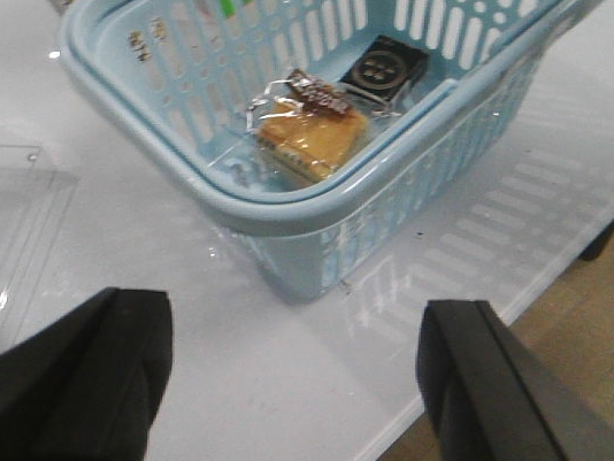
Where along the depth axis is the point at (x=440, y=48), counting from the camera (m)? Tell me briefly.
Answer: I'd say 0.508 metres.
Where along the depth axis is the point at (x=191, y=456), counting from the camera (m)? Tell me briefly.
Answer: Its depth is about 0.392 metres.
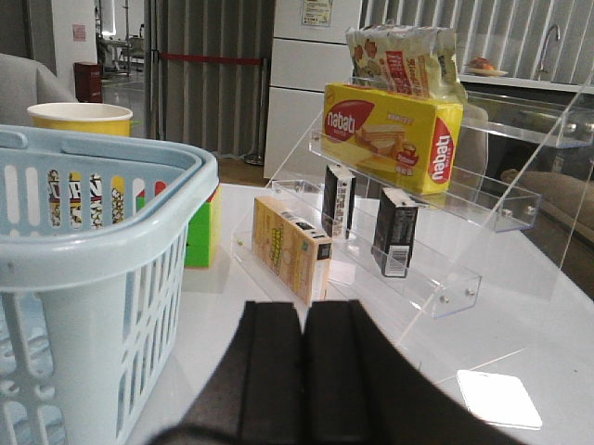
Where along the depth axis is the point at (x=116, y=299), counting from the camera (m)? Tell me briefly.
Answer: I'd say 0.242 metres.
Where along the depth axis is the point at (x=545, y=186), counting from the camera (m)? Tell me briefly.
Answer: Its depth is about 0.404 metres.
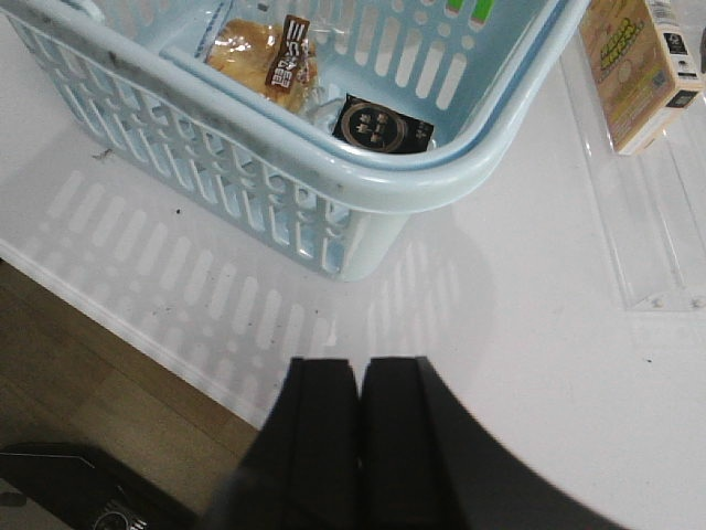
Where along the depth axis is the point at (x=412, y=388), counting from the camera (m)? Tell me briefly.
Answer: I'd say 0.103 metres.
Where along the depth axis is the point at (x=363, y=215), counting from the camera (m)? Tell me briefly.
Answer: Its depth is about 0.268 metres.
